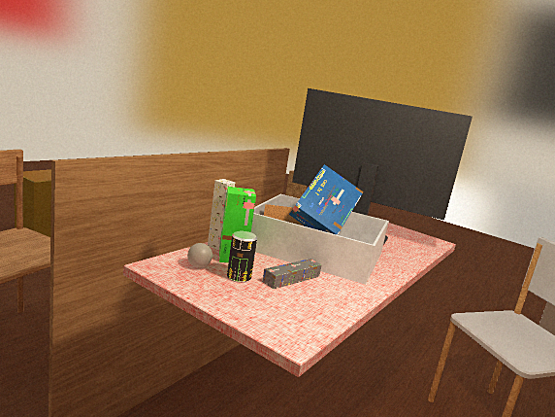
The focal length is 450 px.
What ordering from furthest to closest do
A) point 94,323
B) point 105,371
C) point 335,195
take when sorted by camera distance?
point 105,371
point 94,323
point 335,195

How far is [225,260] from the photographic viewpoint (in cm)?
127.4

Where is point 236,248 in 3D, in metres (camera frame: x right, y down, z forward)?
(-0.105, 0.102, 1.144)

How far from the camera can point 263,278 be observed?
46.80 inches

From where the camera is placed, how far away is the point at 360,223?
5.079 feet

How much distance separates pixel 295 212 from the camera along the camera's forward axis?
133.0 centimetres

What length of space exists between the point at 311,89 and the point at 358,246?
2.214ft

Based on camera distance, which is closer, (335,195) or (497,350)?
(335,195)

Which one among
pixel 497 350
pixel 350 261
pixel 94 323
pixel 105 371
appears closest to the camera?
pixel 350 261

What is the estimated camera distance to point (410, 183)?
5.145 feet

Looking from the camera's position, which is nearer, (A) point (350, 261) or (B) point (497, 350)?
(A) point (350, 261)

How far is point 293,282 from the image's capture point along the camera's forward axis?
1.208 meters

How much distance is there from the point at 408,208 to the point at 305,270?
560 mm

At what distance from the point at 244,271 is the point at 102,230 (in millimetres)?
578

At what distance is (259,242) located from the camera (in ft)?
4.507

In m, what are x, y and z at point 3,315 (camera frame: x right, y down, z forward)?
(-1.388, 0.541, 2.292)

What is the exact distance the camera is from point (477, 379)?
2.368 metres

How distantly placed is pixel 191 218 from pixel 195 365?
761mm

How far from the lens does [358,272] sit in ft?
4.195

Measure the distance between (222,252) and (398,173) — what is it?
27.84 inches

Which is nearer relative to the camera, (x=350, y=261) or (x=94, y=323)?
(x=350, y=261)

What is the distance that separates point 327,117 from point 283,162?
58.6 centimetres

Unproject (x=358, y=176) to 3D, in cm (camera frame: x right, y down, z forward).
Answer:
(29.8, -11.8, 164.0)
